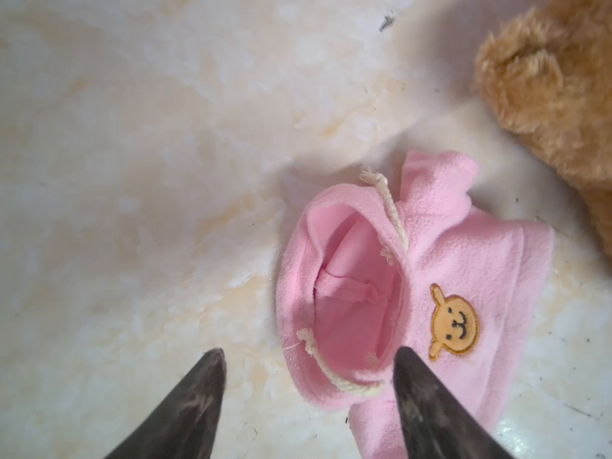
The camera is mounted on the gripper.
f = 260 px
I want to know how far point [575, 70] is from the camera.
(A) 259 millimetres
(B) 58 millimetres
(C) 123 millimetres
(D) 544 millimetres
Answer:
C
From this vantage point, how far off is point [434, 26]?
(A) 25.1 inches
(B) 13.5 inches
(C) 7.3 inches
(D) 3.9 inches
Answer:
C
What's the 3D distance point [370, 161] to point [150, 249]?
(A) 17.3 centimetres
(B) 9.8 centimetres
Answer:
A
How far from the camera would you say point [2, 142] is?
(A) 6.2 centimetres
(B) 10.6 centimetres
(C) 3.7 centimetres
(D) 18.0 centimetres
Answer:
D
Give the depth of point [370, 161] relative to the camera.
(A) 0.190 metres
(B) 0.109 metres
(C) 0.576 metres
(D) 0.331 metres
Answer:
A
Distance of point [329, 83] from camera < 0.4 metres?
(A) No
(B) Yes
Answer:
B
